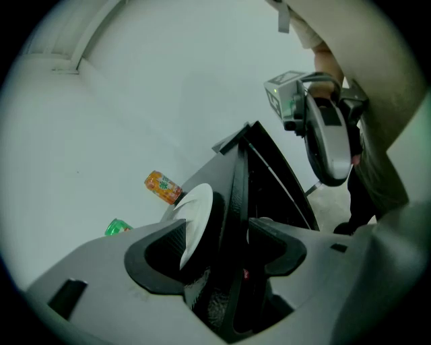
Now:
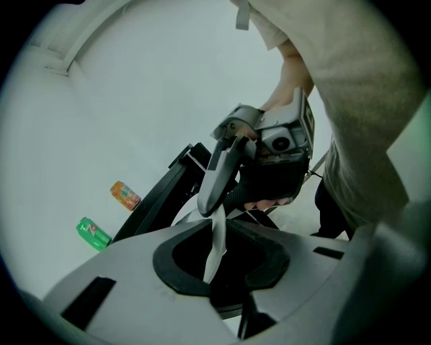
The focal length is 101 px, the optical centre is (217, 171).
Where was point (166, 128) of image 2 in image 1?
[197, 111]
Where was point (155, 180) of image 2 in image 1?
[186, 169]
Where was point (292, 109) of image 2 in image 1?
moved
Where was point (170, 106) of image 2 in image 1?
[200, 87]
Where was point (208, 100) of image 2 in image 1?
[241, 79]
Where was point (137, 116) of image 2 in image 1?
[162, 100]
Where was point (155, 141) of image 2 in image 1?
[184, 126]
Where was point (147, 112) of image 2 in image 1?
[173, 95]
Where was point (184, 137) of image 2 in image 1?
[217, 120]
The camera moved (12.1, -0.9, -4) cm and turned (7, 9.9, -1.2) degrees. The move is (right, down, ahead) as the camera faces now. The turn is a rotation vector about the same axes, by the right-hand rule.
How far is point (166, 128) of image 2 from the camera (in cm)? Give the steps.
Same point in image 1: (197, 111)
Lens distortion: too large to triangulate
Estimated depth: about 58.2 cm
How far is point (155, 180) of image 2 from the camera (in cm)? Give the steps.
Same point in image 1: (186, 169)
Lens distortion: too large to triangulate
Estimated depth: about 66.7 cm
